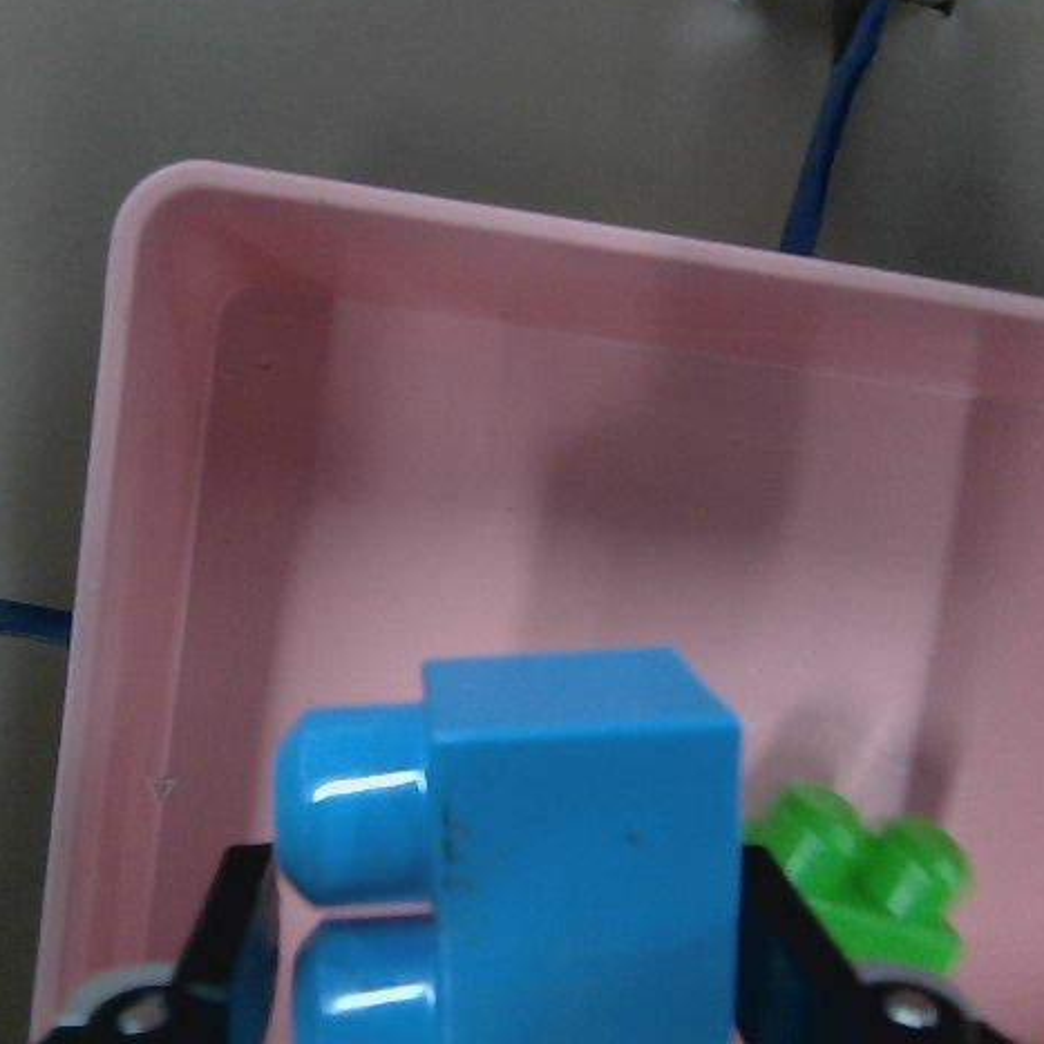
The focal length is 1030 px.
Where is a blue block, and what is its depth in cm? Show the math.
Position in the image: (553, 799)
Edge pixels: (278, 847), (738, 847)
Size in pixels = 738 - 278 = 460 px
True size: about 6.7 cm
Distance from the camera = focal length * true size / size in pixels = 1030 * 6.7 / 460 = 15.0 cm
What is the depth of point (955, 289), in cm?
19.0
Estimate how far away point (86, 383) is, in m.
0.27
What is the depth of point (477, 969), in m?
0.14
